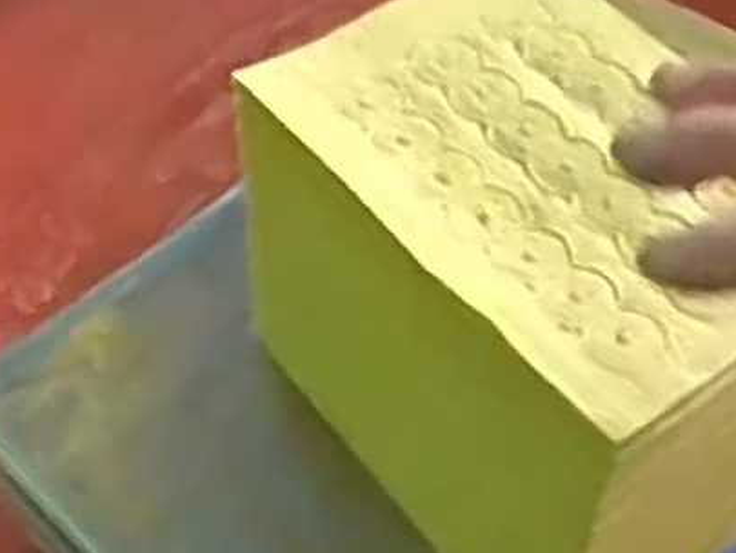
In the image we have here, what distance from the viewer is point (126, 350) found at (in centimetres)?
47.8

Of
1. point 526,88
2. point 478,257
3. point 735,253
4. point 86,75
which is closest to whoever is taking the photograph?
point 735,253

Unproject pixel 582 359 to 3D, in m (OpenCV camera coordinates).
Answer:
(0.055, 0.021, 0.341)

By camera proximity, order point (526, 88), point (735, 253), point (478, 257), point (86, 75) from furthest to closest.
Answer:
1. point (86, 75)
2. point (526, 88)
3. point (478, 257)
4. point (735, 253)

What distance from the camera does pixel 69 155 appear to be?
67.1 centimetres

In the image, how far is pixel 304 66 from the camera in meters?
0.399

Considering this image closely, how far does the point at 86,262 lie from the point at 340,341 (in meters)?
0.248

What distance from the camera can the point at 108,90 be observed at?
0.696m

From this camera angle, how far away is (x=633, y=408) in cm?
33.1

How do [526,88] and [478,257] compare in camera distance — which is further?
[526,88]

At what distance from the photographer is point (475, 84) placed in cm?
40.4

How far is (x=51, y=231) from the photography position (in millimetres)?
639

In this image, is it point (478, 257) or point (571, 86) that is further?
point (571, 86)

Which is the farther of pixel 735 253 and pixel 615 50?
pixel 615 50

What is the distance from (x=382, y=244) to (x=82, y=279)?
29.0cm

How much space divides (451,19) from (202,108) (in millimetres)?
289

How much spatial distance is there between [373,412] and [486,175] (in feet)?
0.288

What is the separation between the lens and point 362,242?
37.9cm

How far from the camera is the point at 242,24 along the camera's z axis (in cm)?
74.2

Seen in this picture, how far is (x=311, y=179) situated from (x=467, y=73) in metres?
0.063

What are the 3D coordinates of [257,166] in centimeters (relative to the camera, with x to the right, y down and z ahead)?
(-3.4, -3.4, 40.9)

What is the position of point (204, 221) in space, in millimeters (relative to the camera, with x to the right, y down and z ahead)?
(-61, -21, 493)

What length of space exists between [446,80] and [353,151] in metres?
0.044
